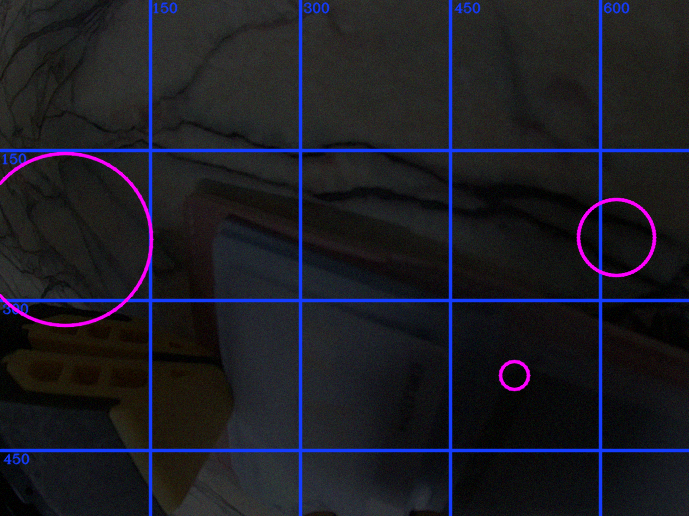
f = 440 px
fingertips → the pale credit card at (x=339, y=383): 1.1 inches.
